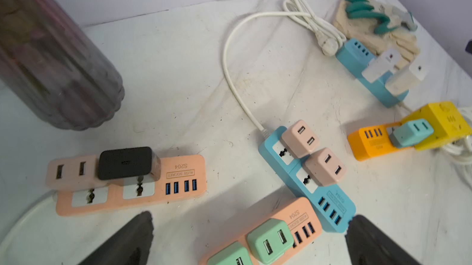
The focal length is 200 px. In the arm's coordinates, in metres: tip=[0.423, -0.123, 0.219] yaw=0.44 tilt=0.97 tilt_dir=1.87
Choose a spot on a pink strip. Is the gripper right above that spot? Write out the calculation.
Pink strip: at (300, 218)
Going straight down, the gripper lands at: (223, 227)
Offset right in the image ≈ 0.098 m
Offset up in the image ≈ 0.009 m
Image right, in the arm's axes = (cos(yaw), sin(yaw)) = (cos(0.44), sin(0.44)) = (0.905, 0.426)
Image up, in the arm's axes = (-sin(yaw), cos(yaw)) = (-0.426, 0.905)
Move = offset right × image right + offset up × image up = 0.098 × (0.905, 0.426) + 0.009 × (-0.426, 0.905) = (0.085, 0.050) m
Target = tip + move = (0.423, -0.123) + (0.085, 0.050) = (0.508, -0.073) m
Length of the move = √(0.085² + 0.050²) = 0.099 m
Lined up (within 0.02 m)? 0.099 ≥ 0.02, so no
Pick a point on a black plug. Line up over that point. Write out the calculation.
Black plug: at (125, 162)
Going straight down, the gripper lands at: (223, 227)
Offset right in the image ≈ -0.107 m
Offset up in the image ≈ 0.055 m
Image right, in the arm's axes = (cos(yaw), sin(yaw)) = (cos(0.44), sin(0.44)) = (0.905, 0.426)
Image up, in the arm's axes = (-sin(yaw), cos(yaw)) = (-0.426, 0.905)
Move = offset right × image right + offset up × image up = -0.107 × (0.905, 0.426) + 0.055 × (-0.426, 0.905) = (-0.120, 0.004) m
Target = tip + move = (0.423, -0.123) + (-0.120, 0.004) = (0.303, -0.119) m
Length of the move = √((-0.120)² + 0.004²) = 0.120 m
Lined up before the move (within 0.02 m)? 0.120 ≥ 0.02, so no
